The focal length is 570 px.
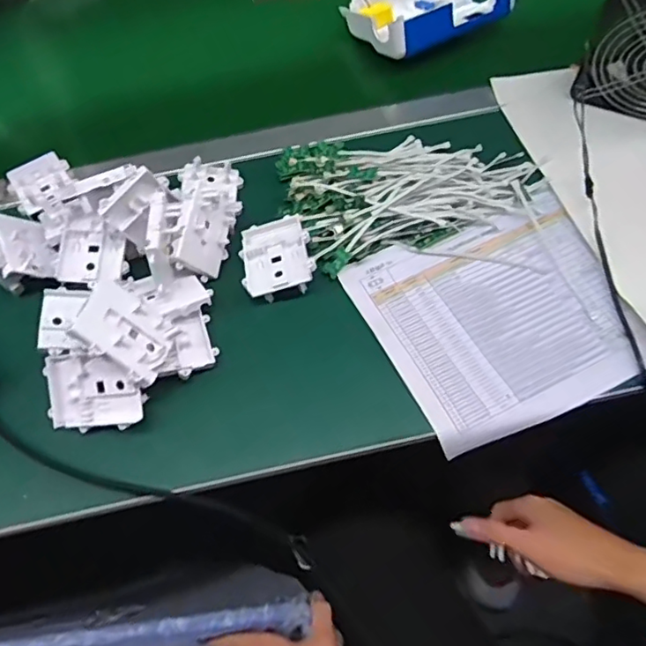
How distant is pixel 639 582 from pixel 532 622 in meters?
0.217

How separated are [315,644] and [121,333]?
0.335 meters

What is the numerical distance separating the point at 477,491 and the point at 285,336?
1.021 ft

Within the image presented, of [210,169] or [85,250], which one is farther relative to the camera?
[210,169]

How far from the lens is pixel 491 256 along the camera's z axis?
1.847 feet

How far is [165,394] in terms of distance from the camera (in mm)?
504

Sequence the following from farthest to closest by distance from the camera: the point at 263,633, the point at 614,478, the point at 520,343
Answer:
the point at 614,478, the point at 263,633, the point at 520,343

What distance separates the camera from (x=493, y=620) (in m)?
0.681

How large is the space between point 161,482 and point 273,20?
0.677 metres

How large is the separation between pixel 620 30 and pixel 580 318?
30.2cm

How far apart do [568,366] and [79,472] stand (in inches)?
16.45

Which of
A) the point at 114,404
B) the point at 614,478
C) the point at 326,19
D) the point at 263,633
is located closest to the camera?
the point at 114,404

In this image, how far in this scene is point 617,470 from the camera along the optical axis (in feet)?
2.137

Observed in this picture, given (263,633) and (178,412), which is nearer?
(178,412)

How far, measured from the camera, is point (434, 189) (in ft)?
1.927

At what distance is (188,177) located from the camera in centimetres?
59.3

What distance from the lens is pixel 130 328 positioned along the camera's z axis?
471 mm

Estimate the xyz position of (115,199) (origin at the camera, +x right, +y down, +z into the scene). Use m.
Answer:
(-0.190, -0.113, 0.499)

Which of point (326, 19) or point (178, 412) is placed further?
point (326, 19)

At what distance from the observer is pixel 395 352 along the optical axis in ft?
1.717

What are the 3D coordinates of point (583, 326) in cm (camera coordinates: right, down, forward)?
(22.8, -0.1, 53.3)

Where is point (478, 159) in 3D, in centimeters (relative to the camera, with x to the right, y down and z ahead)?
(16.6, -18.0, 62.0)

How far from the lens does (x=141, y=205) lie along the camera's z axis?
51.9 centimetres
